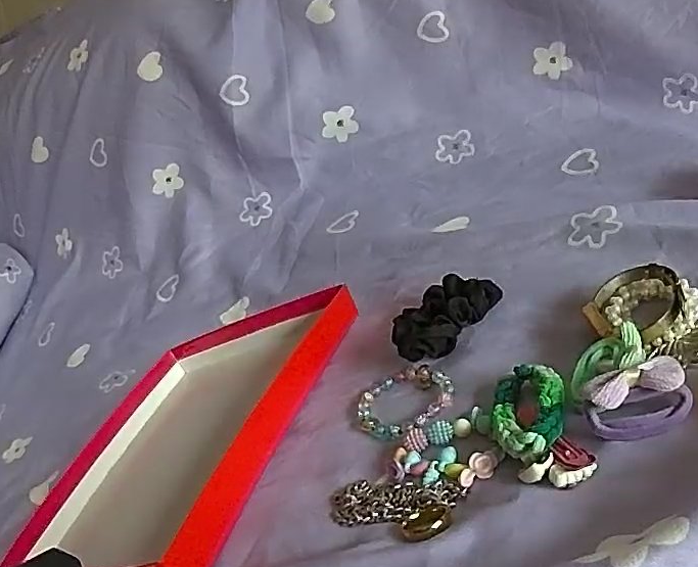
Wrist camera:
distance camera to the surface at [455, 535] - 235 mm
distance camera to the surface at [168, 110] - 773 mm
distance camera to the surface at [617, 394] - 251 mm
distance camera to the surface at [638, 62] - 567 mm
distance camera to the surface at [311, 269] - 623 mm
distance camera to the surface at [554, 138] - 608 mm
